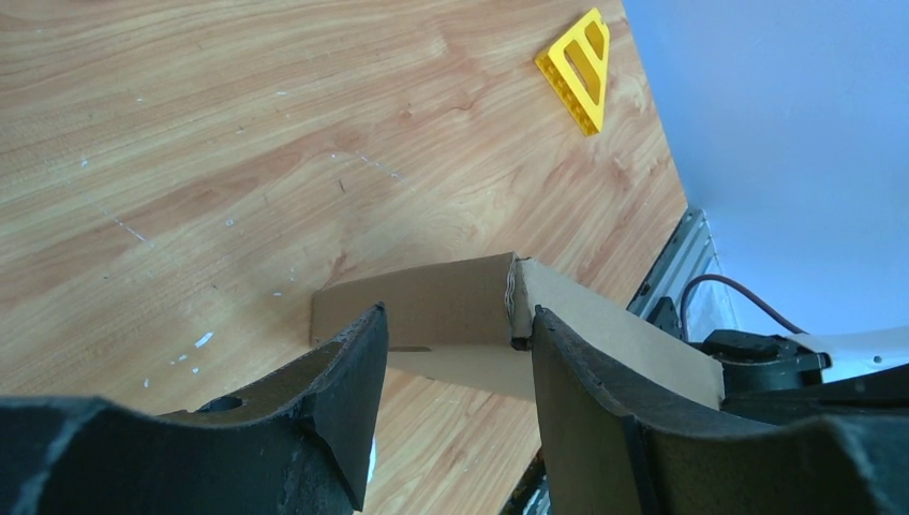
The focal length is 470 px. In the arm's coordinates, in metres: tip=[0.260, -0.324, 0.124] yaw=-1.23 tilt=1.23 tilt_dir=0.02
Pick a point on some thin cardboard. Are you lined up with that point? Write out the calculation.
Thin cardboard: at (459, 305)
Going straight down, the gripper lands at: (302, 330)
Gap right in the image ~ 0.019 m
Gap up in the image ~ 0.007 m
Image right, in the arm's axes = (cos(yaw), sin(yaw)) = (cos(-1.23), sin(-1.23)) = (0.334, -0.942)
Image up, in the arm's axes = (-sin(yaw), cos(yaw)) = (0.942, 0.334)
Move = gap right * image right + gap up * image up = 0.019 * (0.334, -0.942) + 0.007 * (0.942, 0.334) = (0.013, -0.016) m
Target = tip + move = (0.260, -0.324) + (0.013, -0.016) = (0.273, -0.340) m
Distance to move = sqrt(0.013**2 + (-0.016)**2) = 0.021 m
Lined up (within 0.02 m)? 0.021 >= 0.02, so no
